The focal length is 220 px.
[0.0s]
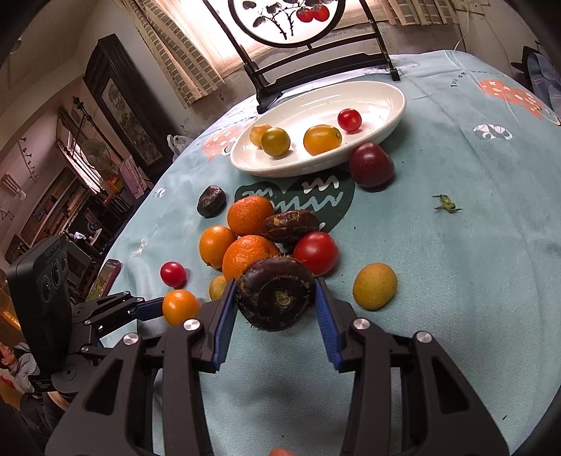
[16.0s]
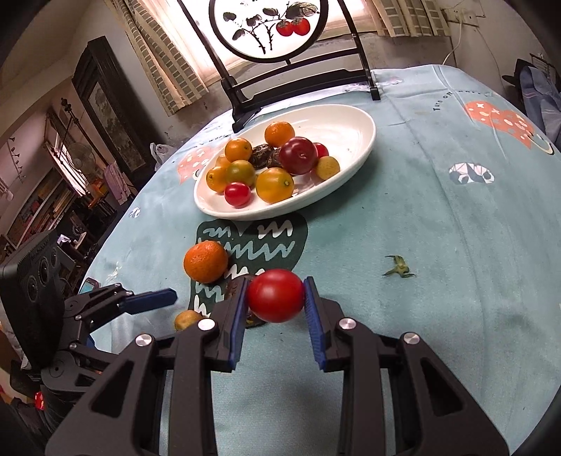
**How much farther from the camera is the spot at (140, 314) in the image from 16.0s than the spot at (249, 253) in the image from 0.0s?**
3 in

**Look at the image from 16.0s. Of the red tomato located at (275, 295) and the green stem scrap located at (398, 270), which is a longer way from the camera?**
the green stem scrap

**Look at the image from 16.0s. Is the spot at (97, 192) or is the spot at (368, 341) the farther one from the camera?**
the spot at (97, 192)

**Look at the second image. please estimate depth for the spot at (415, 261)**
5 in

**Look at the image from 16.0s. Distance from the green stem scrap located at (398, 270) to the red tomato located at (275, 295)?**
4 in

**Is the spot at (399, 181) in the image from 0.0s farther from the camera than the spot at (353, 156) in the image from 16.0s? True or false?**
false

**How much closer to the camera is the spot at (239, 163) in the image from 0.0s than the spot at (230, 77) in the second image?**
8 in

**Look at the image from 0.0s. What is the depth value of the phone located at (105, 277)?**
13 in

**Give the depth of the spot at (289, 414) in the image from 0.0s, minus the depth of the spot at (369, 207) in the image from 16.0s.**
-4 in

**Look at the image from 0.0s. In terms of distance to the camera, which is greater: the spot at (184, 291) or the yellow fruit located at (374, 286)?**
the spot at (184, 291)

